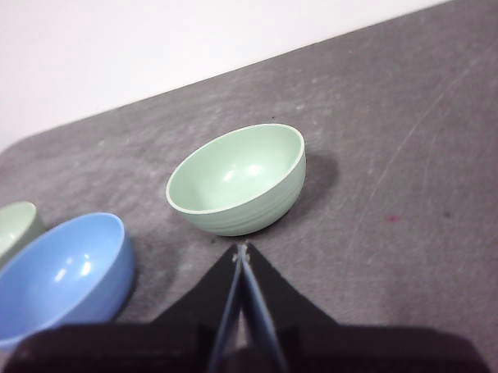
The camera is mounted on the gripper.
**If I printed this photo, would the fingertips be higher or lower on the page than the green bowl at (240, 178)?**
Lower.

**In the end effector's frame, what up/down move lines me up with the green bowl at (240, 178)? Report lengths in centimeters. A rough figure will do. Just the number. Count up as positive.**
-7

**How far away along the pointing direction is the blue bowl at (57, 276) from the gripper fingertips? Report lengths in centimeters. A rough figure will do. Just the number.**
19

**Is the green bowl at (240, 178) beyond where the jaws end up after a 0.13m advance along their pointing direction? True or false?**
True.

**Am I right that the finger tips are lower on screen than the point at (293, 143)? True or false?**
True.

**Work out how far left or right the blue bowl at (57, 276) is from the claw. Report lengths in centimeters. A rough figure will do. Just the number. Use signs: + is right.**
-18

